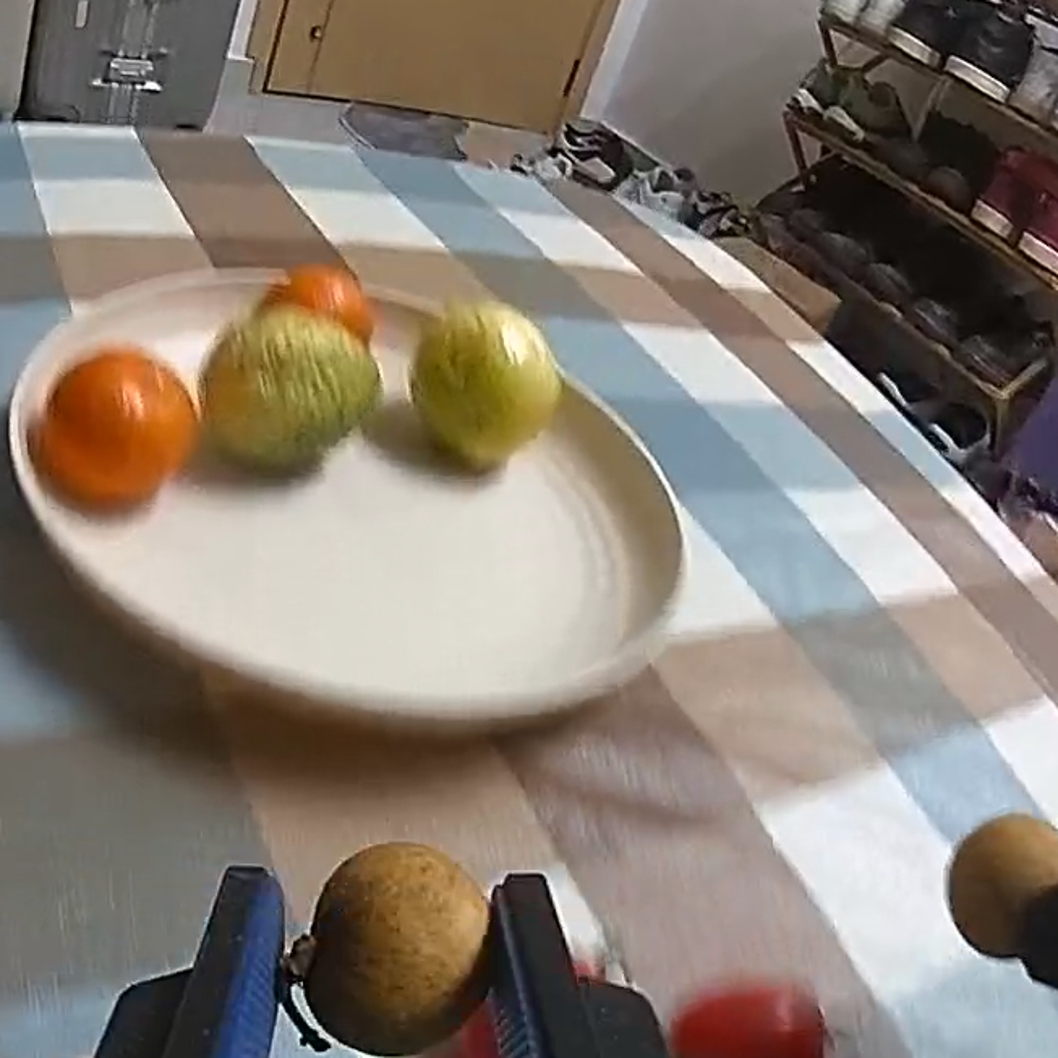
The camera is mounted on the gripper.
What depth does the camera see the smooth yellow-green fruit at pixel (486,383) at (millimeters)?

I'd estimate 297 millimeters.

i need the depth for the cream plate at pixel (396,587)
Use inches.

The cream plate at pixel (396,587) sits about 10.8 inches away.

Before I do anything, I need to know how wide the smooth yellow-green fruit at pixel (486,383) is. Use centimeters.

Approximately 4.7 centimeters.

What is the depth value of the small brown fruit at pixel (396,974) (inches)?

It's roughly 4.4 inches from the lens.

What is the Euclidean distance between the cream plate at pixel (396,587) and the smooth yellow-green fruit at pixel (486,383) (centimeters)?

They're about 7.3 centimeters apart.

